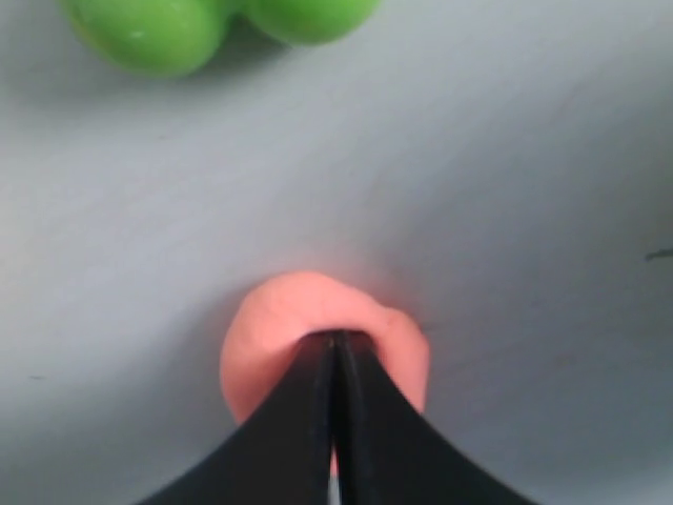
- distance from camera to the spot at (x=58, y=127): 0.115 meters
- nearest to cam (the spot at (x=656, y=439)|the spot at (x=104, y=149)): The spot at (x=104, y=149)
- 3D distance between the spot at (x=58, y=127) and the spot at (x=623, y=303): 0.136 meters
